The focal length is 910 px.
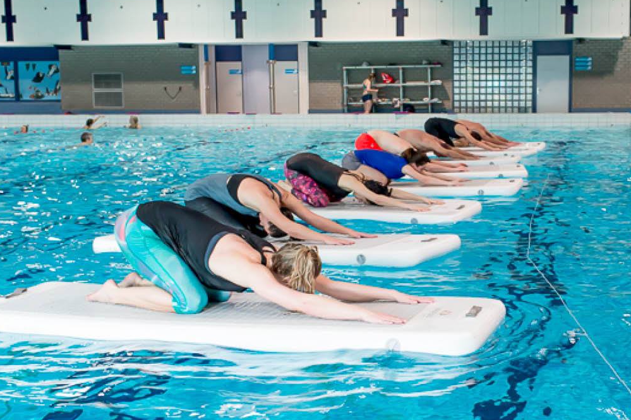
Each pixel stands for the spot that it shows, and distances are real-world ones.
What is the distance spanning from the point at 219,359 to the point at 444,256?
9.72 ft

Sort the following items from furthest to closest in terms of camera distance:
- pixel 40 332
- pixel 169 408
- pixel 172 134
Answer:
1. pixel 172 134
2. pixel 40 332
3. pixel 169 408

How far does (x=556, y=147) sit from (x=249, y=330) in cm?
1327

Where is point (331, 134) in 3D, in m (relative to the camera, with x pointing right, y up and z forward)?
(0.37, 1.73, 20.73)

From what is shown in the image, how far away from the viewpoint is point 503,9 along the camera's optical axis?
76.9ft

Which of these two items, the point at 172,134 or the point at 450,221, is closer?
the point at 450,221

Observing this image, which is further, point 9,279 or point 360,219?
point 360,219

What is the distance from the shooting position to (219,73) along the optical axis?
2655 cm

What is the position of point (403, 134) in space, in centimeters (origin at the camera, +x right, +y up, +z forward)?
(121, 103, 1249)

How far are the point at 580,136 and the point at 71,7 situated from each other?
571 inches

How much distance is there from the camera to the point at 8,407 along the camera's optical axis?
392 cm

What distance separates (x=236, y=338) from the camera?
179 inches

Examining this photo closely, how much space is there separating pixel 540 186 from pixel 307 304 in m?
7.42

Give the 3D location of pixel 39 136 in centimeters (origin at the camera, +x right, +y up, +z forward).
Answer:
(-633, 169, 2085)

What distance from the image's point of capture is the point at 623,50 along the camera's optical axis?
24.1m

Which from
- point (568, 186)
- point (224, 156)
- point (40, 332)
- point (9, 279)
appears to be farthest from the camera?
point (224, 156)

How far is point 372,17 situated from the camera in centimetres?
2410

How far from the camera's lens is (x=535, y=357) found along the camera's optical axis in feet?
14.8

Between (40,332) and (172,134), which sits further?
(172,134)

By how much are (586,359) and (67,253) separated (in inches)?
177

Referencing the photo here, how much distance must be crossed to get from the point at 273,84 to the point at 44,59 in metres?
7.16

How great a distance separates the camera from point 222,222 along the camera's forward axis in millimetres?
6528

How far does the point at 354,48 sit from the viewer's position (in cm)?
2512
